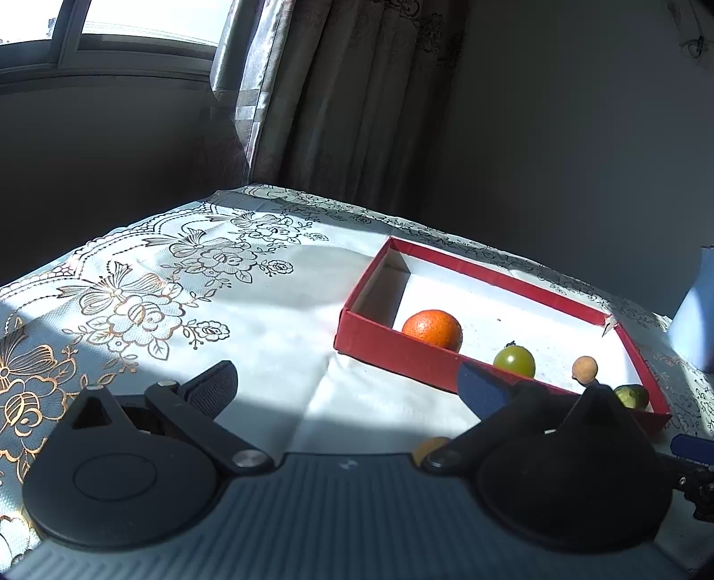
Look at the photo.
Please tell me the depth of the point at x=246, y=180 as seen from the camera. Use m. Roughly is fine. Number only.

0.64

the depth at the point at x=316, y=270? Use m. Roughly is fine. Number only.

0.34

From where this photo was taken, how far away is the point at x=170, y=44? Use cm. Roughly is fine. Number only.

51

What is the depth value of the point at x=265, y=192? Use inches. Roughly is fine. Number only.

23

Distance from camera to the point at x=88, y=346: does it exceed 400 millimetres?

No

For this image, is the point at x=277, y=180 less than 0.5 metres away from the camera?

No

